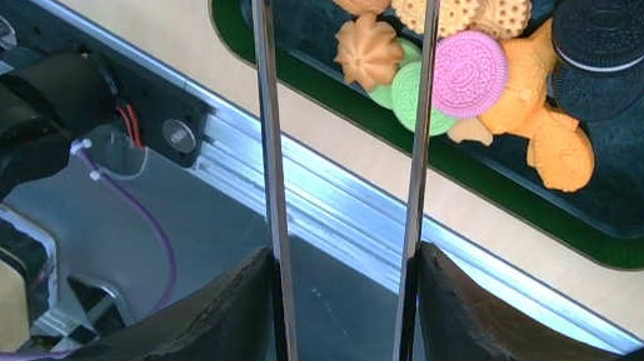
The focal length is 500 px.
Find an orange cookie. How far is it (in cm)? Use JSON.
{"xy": [370, 54], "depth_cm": 27.5}
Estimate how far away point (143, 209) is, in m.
0.487
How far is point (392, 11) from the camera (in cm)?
27.7
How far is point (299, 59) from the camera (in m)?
0.320
